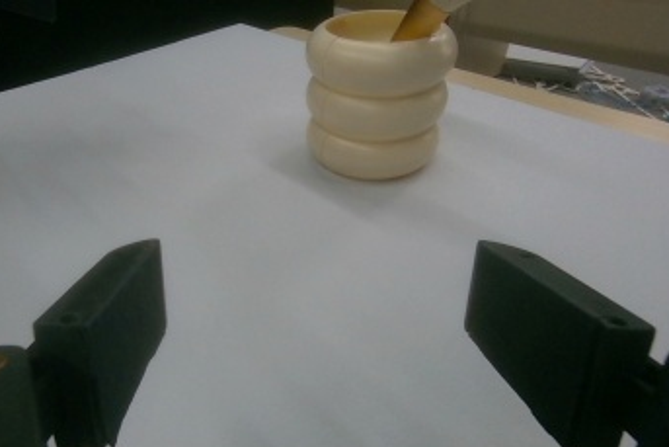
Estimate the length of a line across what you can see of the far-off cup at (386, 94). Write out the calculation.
Real span ≈ 9.7 cm
Endpoints: (307, 94), (445, 94)
Span in the image = 445 − 307 = 138 px
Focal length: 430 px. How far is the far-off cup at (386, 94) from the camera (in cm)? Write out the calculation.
Distance from the camera = focal length × real span ÷ span in the image = 430 × 9.7 ÷ 138 = 30.2 cm
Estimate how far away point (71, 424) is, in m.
0.068
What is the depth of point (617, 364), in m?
0.066
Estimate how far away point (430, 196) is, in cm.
30.7
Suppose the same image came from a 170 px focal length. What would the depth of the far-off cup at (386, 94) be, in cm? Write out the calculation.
Distance from the camera = focal length × real span ÷ span in the image = 170 × 9.7 ÷ 138 = 11.9 cm
